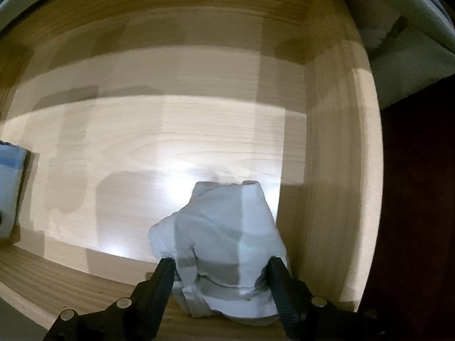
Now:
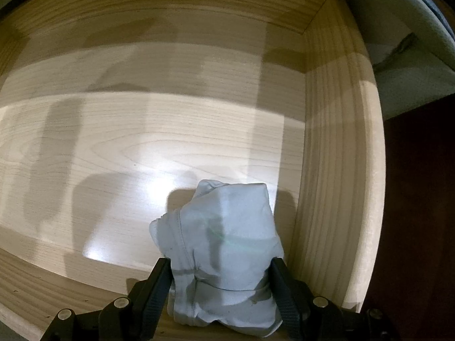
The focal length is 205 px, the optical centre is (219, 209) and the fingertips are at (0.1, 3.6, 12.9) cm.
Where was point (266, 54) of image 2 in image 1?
[264, 49]
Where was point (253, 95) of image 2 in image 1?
[253, 90]
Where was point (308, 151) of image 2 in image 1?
[310, 142]
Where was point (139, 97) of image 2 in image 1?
[146, 100]
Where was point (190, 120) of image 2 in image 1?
[192, 120]
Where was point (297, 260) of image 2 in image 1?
[301, 250]
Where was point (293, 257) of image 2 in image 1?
[298, 246]
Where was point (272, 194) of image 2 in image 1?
[275, 187]
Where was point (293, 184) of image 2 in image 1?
[295, 175]
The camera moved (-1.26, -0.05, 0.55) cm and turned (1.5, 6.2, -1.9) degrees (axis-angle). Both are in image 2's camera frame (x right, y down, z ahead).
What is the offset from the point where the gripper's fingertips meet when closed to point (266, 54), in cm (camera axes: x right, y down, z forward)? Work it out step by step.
Same point in image 1: (264, 49)
Lens distortion: significant, but it mostly cancels in the depth
With the camera's turn undone = (264, 49) rotated by (-1.5, -6.2, 1.9) degrees = (246, 61)
Shift in x = 246 - 266 = -20 px
Pixels from centre = 246 - 219 = 27 px
Depth = (focal length * move right - pixels from centre * move ahead) / shift = (205 * (-1.26) - 27 * 0.55) / (-20) = (-258.3 - 14.85) / (-20) = -273.15 / (-20) = 13.7 cm
Right of the camera: about 4.1 cm
Down from the camera: about -13.4 cm
From the fingertips = (right, down, depth) - fingertips = (4.1, -13.4, 13.7) - (0.1, 3.6, 12.9) = (4.0, -17.0, 0.8) cm
Would closing now pinch that exact spot? no
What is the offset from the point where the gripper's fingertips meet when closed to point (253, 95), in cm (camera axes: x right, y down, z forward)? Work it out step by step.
Same point in image 1: (253, 90)
Lens distortion: significant, but it mostly cancels in the depth
With the camera's turn undone = (253, 90) rotated by (-1.5, -6.2, 1.9) degrees = (234, 99)
Shift in x = 234 - 253 = -19 px
Pixels from centre = 234 - 219 = 15 px
Depth = (focal length * move right - pixels from centre * move ahead) / shift = (205 * (-1.26) - 15 * 0.55) / (-19) = (-258.3 - 8.25) / (-19) = -266.55 / (-19) = 14.0 cm
Right of the camera: about 2.7 cm
Down from the camera: about -8.9 cm
From the fingertips = (right, down, depth) - fingertips = (2.7, -8.9, 14.0) - (0.1, 3.6, 12.9) = (2.6, -12.5, 1.1) cm
Would closing now pinch that exact spot? no
